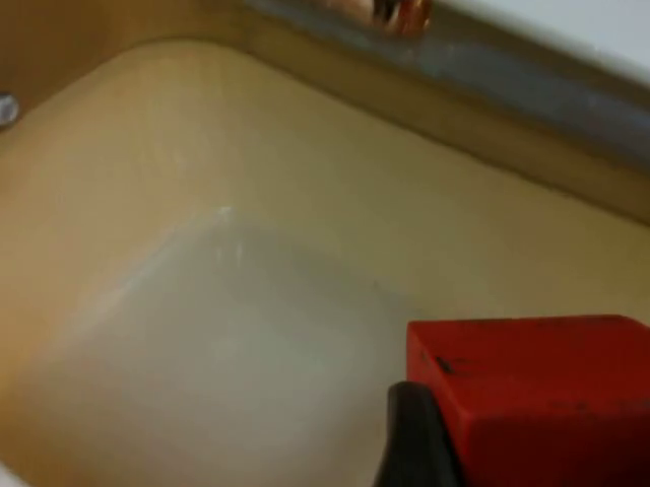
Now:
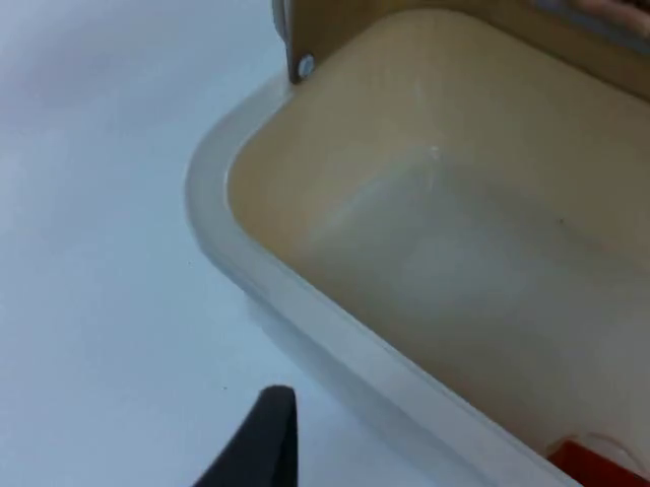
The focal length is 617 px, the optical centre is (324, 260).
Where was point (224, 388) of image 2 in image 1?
out of view
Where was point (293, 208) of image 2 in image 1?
[26, 299]
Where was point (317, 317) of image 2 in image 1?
out of view
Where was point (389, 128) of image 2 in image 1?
[167, 188]
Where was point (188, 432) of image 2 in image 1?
out of view
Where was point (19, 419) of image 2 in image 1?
out of view
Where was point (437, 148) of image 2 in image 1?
[233, 210]
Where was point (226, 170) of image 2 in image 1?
out of view
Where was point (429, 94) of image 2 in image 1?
[211, 147]
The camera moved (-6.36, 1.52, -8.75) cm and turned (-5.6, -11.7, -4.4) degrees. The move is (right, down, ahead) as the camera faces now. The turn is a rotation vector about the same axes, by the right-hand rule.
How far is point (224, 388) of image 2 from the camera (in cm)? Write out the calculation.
In image 1: out of view, so can't triangulate
Depth by eye ≈ 41.6 cm
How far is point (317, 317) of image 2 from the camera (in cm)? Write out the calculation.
In image 1: out of view, so can't triangulate
Depth by eye ≈ 29.2 cm
